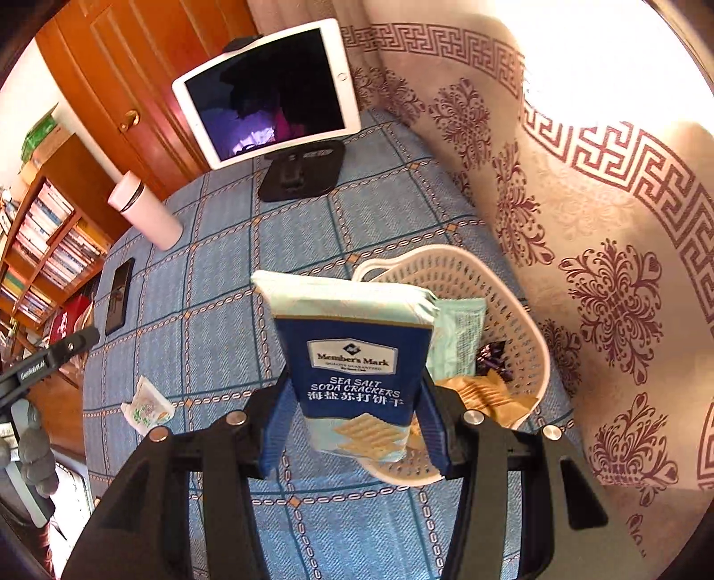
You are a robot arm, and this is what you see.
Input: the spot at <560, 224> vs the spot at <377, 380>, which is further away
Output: The spot at <560, 224>.
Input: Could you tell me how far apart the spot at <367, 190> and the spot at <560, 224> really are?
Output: 0.271 meters.
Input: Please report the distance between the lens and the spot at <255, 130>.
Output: 0.311 meters.
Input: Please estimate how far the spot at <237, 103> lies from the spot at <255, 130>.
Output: 0.051 meters.
